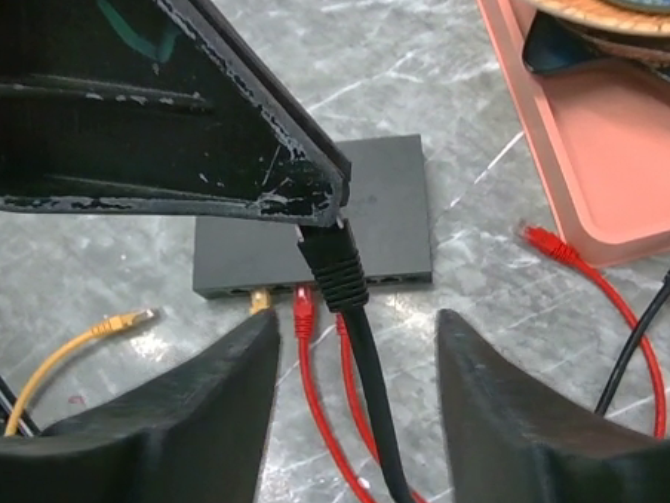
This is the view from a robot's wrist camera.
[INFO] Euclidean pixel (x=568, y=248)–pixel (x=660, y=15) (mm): 159
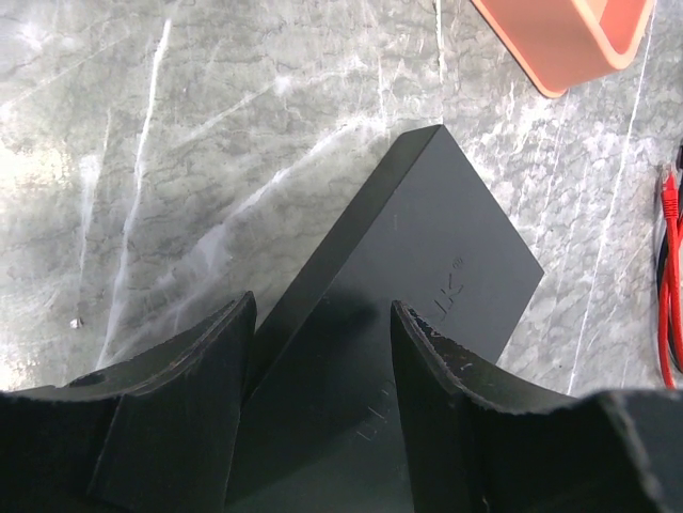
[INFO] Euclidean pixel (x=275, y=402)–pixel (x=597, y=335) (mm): 257
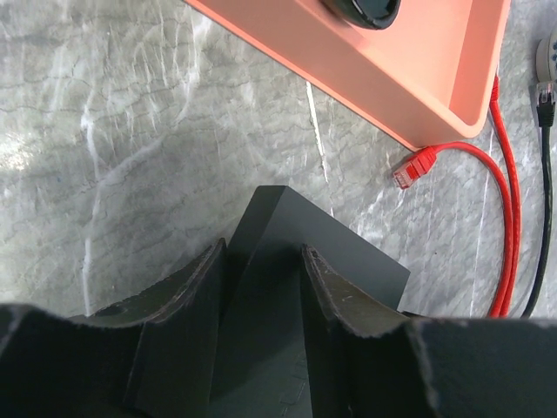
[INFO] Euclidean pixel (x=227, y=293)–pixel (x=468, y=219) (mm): 223
